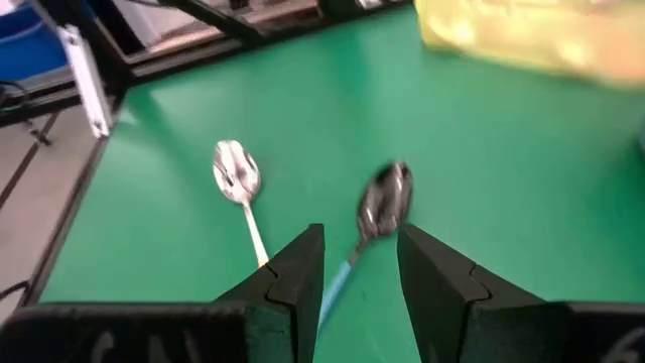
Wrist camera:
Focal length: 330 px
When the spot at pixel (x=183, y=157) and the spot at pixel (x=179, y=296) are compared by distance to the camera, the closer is the spot at pixel (x=179, y=296).
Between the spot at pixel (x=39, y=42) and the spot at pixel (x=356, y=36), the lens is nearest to the spot at pixel (x=356, y=36).
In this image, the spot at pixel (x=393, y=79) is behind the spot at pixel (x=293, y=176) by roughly 2.7 in.
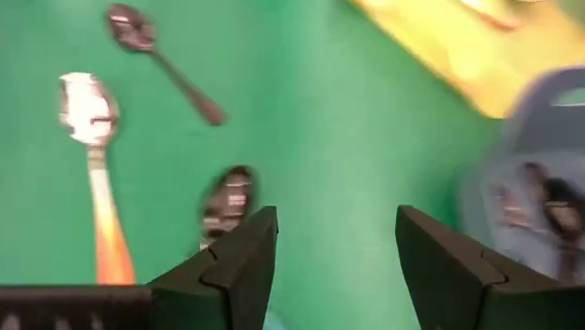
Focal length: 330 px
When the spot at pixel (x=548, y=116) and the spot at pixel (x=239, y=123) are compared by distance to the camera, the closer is the spot at pixel (x=548, y=116).
